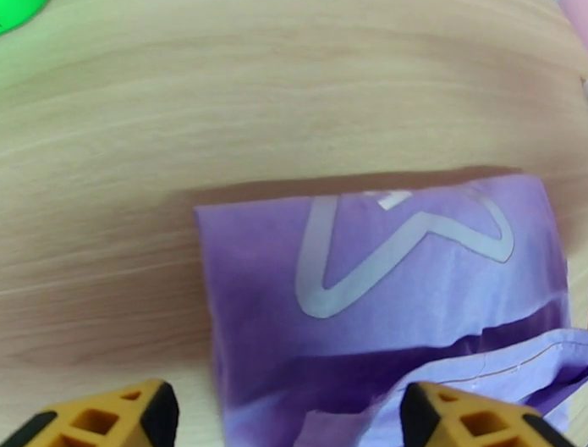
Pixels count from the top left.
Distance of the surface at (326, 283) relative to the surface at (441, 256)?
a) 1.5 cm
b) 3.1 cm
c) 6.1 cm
c)
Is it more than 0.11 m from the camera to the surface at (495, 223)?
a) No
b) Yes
b)
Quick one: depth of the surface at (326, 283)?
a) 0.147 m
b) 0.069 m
a)
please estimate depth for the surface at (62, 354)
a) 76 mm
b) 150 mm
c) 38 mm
b)
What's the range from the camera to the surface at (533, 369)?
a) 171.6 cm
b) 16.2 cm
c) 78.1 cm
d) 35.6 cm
b)
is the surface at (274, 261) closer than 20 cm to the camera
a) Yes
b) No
a)
